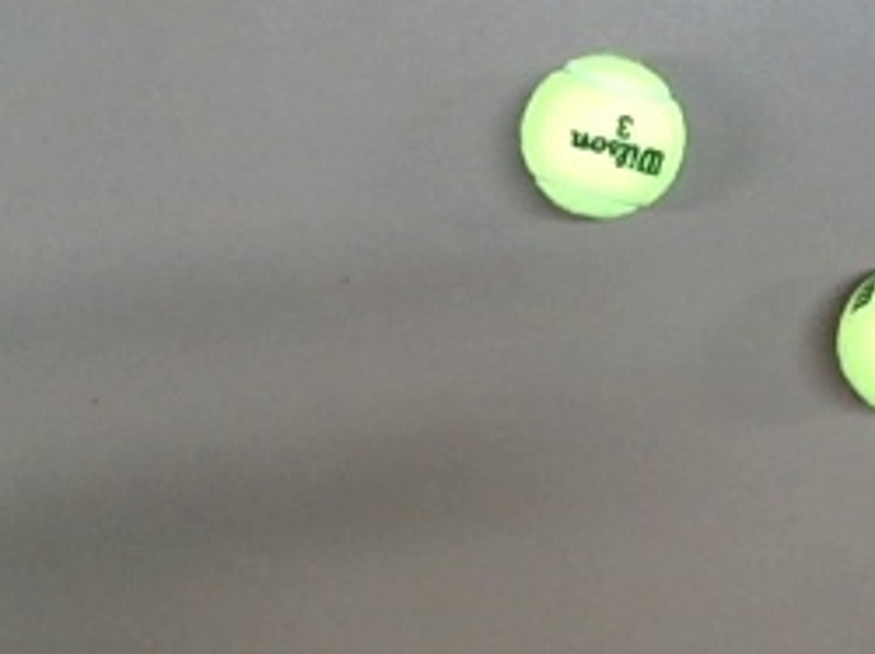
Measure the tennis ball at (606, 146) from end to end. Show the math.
True size ≈ 6.6 cm
Opposite edges: (565, 64), (637, 208)
Apparent size = √((637 - 565)² + (208 - 64)²) = 161 px
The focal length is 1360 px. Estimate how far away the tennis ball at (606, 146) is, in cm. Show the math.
Depth = focal length × true size / apparent size = 1360 × 6.6 / 161 = 55.8 cm
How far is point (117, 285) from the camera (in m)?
0.615
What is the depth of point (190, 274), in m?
0.616
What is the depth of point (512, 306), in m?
0.621
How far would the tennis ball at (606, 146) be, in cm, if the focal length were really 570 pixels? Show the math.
Depth = focal length × true size / apparent size = 570 × 6.6 / 161 = 23.4 cm
